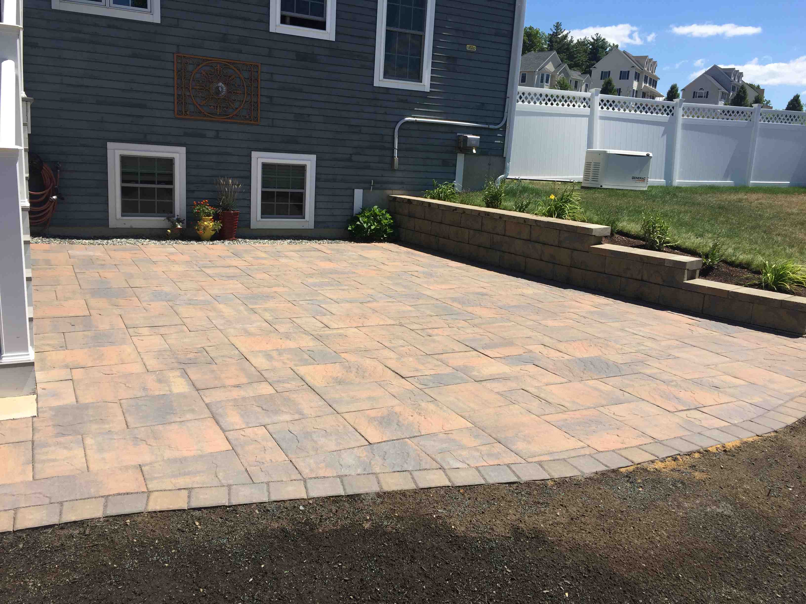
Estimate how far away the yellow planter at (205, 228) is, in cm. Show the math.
Opposite edges: (205, 216), (205, 240)
True span ≈ 37.1 cm
Apparent span = 240 - 216 = 24 px
Focal length ≈ 660 px
Depth = focal length · true span / apparent span = 660 · 37.1 / 24 = 1020.2 cm
